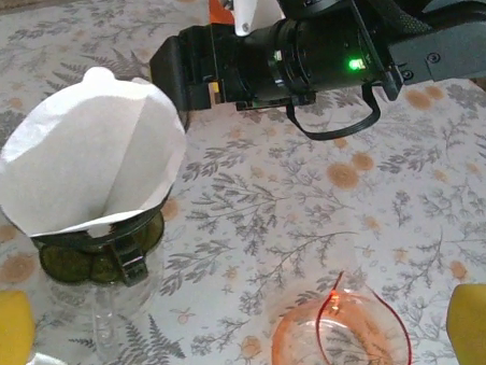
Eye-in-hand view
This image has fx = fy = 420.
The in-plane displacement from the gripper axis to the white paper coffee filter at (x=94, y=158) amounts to 0.095 m left and 0.054 m down.
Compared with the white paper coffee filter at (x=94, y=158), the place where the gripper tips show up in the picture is lower.
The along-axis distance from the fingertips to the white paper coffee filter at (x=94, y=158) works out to 0.182 m.
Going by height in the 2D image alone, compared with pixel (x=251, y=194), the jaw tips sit lower.
